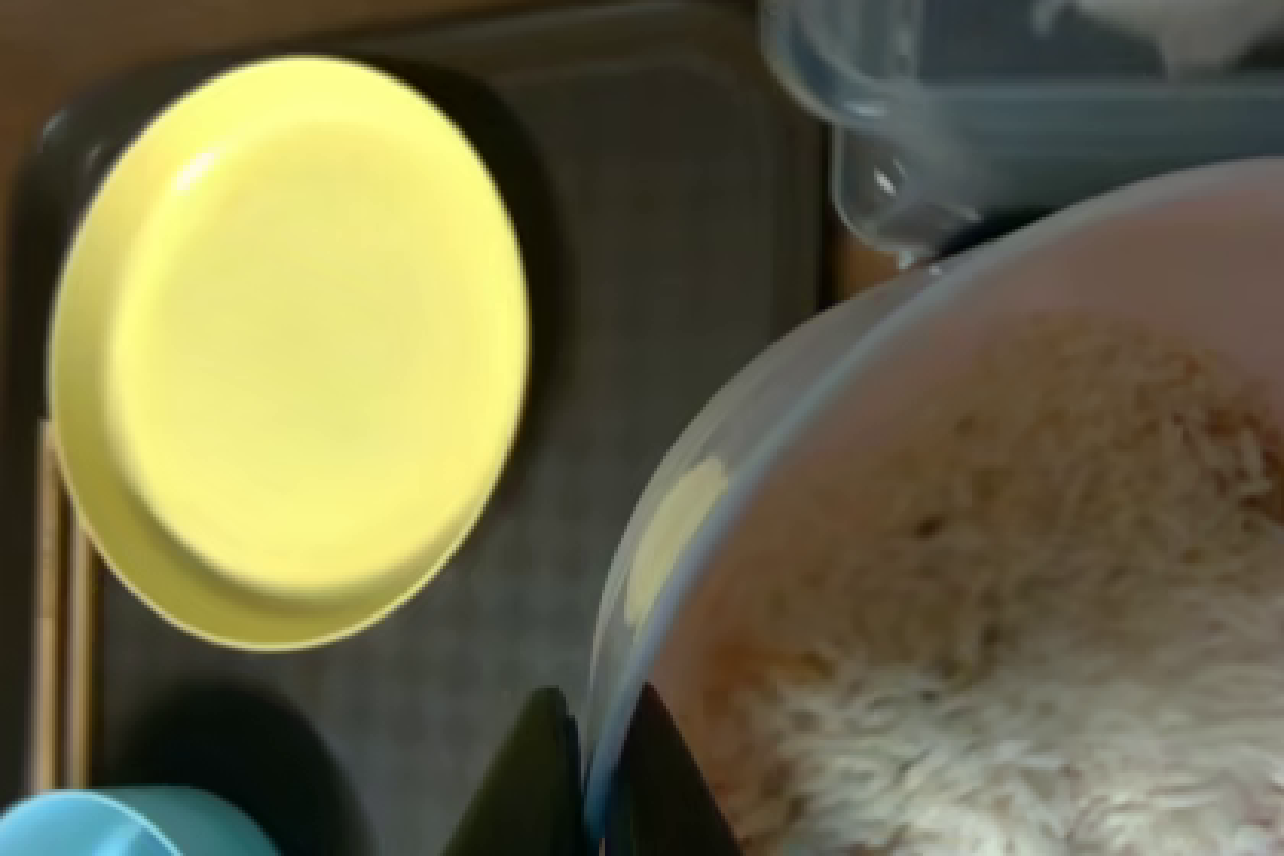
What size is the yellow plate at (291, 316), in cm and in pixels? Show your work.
True span ≈ 18.5 cm
Edges: (288, 59), (288, 646)
Span in the image = 646 - 59 = 587 px
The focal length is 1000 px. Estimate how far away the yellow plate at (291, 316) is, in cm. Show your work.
Depth = focal length × true span / span in the image = 1000 × 18.5 / 587 = 31.5 cm
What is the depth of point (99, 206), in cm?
34.1
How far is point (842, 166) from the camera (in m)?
0.258
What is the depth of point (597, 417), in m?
0.288
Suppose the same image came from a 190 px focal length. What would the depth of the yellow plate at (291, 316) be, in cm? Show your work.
Depth = focal length × true span / span in the image = 190 × 18.5 / 587 = 6.0 cm
